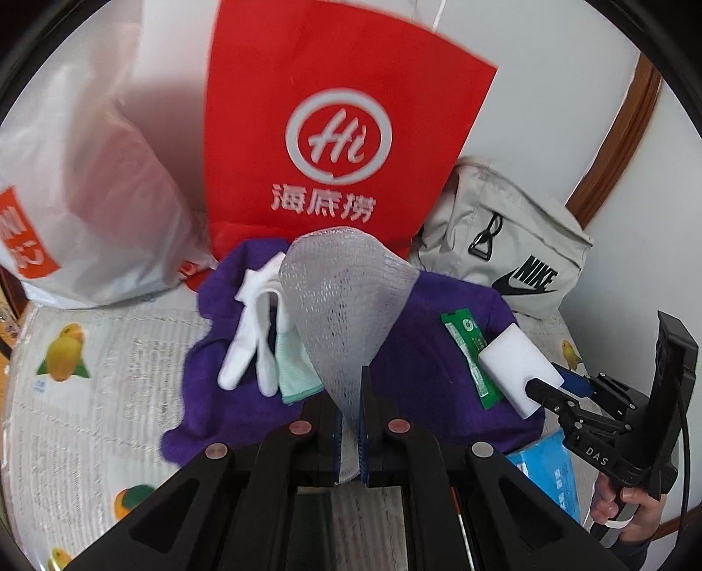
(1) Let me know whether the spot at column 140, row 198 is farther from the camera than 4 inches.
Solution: yep
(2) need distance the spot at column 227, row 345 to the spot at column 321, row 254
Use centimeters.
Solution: Looks like 12 centimeters.
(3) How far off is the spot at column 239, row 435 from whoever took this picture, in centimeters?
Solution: The camera is 16 centimeters from the spot at column 239, row 435.
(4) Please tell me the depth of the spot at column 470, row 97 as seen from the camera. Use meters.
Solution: 0.16 meters.
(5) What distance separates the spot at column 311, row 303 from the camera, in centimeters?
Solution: Approximately 11 centimeters.
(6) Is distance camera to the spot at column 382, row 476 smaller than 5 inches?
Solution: yep
